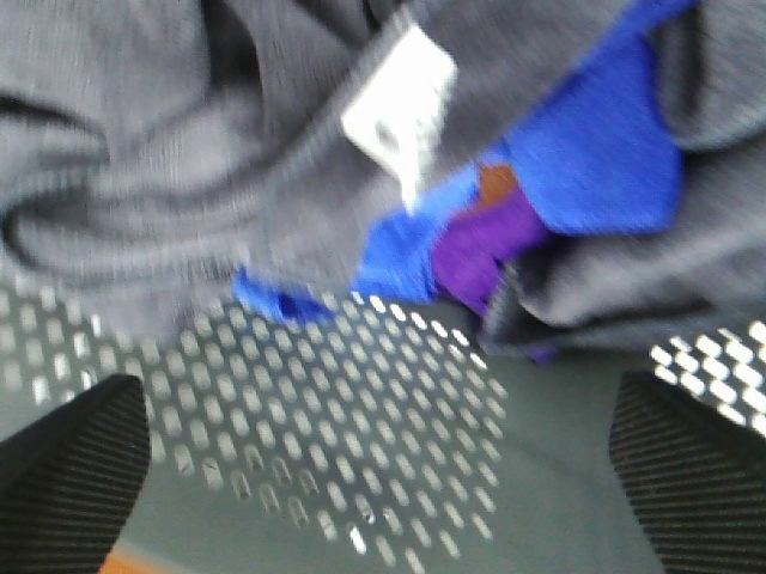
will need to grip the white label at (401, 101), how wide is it About 2.6 centimeters.
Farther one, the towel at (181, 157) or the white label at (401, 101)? It would be the towel.
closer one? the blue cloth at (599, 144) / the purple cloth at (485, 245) It's the blue cloth.
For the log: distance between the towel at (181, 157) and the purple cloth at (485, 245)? 13.2 centimeters
